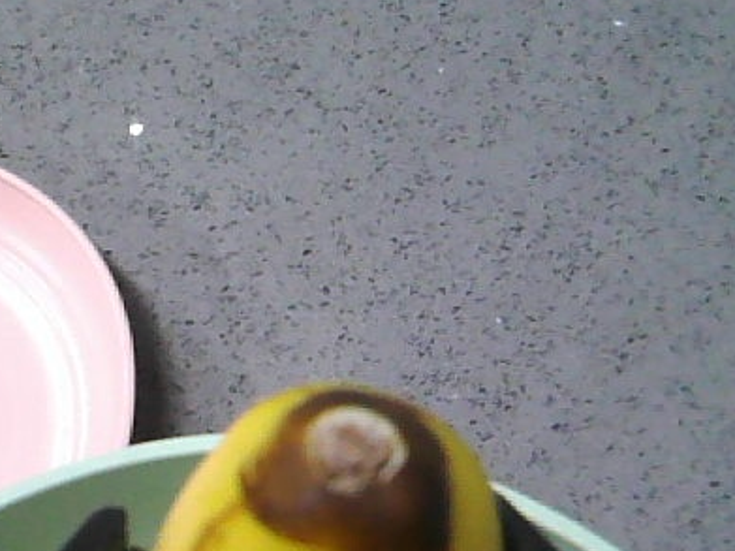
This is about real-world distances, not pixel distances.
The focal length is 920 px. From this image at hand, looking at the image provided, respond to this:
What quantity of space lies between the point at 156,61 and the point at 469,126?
0.399 feet

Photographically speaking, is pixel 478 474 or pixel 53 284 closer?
pixel 478 474

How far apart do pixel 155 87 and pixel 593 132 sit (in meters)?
0.162

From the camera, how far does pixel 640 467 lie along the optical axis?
10.82 inches

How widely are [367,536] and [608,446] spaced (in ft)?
0.703

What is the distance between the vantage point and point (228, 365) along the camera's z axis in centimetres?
28.2

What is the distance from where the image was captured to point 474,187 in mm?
331

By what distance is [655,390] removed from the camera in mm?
289

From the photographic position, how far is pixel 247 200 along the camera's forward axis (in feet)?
1.051

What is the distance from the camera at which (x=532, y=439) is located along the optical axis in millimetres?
277

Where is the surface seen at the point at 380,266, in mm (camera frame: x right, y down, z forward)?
(4, -3, 308)

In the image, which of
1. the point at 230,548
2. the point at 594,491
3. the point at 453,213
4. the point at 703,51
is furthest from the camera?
the point at 703,51

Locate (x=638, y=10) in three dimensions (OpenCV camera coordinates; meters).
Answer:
(0.106, -0.105, 0.387)

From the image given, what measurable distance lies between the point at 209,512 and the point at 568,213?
26.2cm

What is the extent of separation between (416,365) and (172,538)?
0.207 meters

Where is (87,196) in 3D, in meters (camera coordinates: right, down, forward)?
(-0.097, -0.028, 0.316)

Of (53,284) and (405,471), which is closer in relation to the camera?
(405,471)

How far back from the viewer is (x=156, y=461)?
16.2 cm

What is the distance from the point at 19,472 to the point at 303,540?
20.2cm

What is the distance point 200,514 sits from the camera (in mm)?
82

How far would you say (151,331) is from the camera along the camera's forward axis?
287mm

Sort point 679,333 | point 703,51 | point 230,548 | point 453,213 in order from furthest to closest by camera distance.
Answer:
point 703,51, point 453,213, point 679,333, point 230,548
